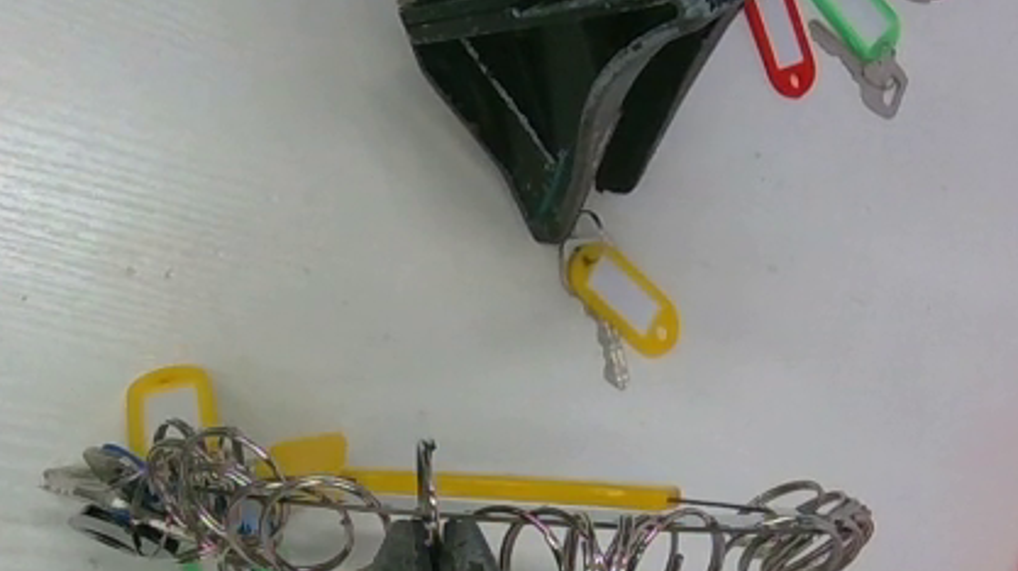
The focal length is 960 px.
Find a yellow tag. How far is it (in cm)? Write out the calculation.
Position in the image: (611, 286)
Endpoints: (575, 253), (673, 345)
Apparent size = sqrt((673 - 575)^2 + (345 - 253)^2) = 134 px
Real size: about 4.8 cm
Distance = focal length * real size / apparent size = 960 * 4.8 / 134 = 34.4 cm
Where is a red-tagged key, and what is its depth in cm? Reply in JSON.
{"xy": [775, 10], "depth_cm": 36.2}
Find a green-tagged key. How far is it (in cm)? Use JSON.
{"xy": [855, 10], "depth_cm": 37.9}
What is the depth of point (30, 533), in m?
0.248
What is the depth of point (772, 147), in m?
0.359
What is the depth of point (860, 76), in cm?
38.0
